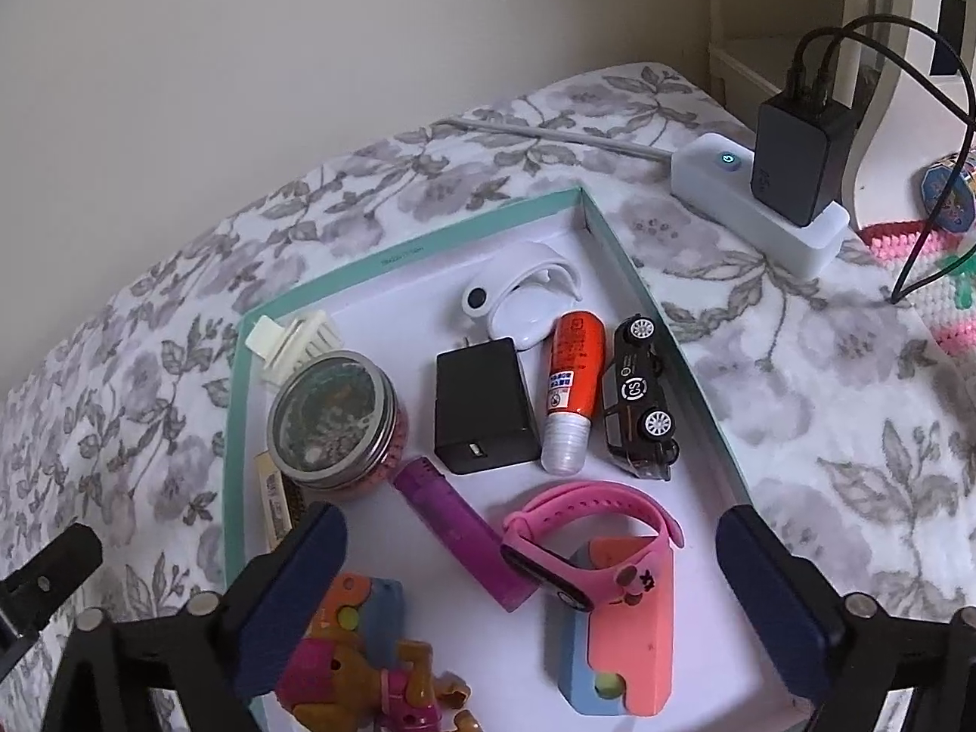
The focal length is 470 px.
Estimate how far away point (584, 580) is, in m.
0.14
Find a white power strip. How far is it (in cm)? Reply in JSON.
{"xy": [745, 213], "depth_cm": 24.0}
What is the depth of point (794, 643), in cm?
6.5
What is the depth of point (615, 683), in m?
0.14
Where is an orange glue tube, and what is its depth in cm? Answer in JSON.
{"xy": [574, 392], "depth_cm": 19.8}
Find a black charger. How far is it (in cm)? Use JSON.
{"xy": [483, 406], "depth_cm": 19.4}
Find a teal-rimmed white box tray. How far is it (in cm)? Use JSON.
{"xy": [397, 266], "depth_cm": 27.1}
